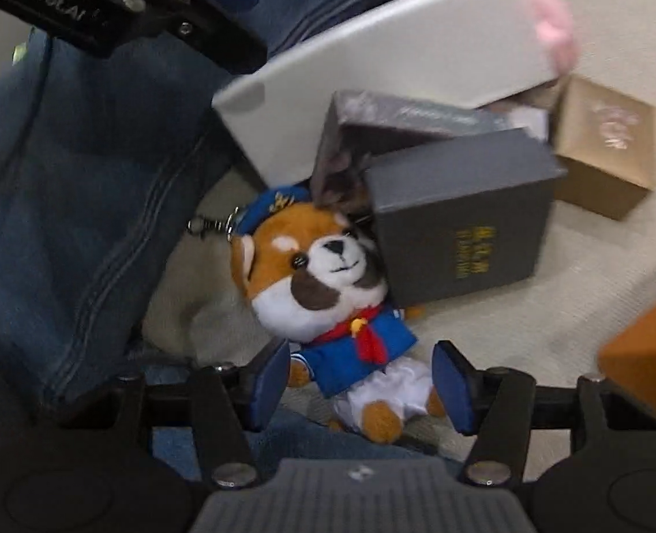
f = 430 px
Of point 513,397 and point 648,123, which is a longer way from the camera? point 648,123
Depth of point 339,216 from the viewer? 0.179 meters
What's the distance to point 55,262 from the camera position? 0.180 meters
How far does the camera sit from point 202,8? 0.108 meters
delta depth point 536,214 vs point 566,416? 0.066 meters
